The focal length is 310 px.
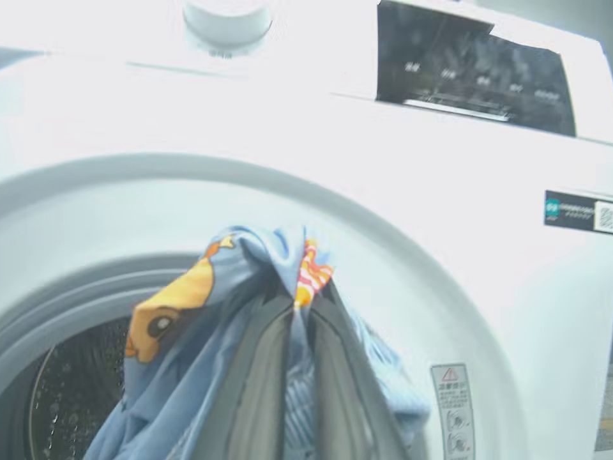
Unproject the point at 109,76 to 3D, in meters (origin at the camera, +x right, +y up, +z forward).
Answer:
(-0.117, 0.091, 0.182)

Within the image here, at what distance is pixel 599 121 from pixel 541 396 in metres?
0.219

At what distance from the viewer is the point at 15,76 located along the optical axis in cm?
17.2

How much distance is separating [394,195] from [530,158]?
117mm

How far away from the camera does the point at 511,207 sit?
22.6 cm

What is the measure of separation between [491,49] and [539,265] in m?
0.170

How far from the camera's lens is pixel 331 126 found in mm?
205

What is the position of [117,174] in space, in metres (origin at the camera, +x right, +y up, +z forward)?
(-0.114, 0.033, 0.188)

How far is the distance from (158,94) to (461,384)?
0.922 feet

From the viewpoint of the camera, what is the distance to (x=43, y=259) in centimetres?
18.7

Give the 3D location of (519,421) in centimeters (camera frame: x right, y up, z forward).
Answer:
(15.5, -14.0, 22.6)

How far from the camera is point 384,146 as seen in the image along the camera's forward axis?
8.30 inches

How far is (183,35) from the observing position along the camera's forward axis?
189mm

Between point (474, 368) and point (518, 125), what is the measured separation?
18.2cm

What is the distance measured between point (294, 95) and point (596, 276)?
263 millimetres

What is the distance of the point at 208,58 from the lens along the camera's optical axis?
194mm

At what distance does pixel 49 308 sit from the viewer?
18.8cm

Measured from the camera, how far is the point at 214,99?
193 mm
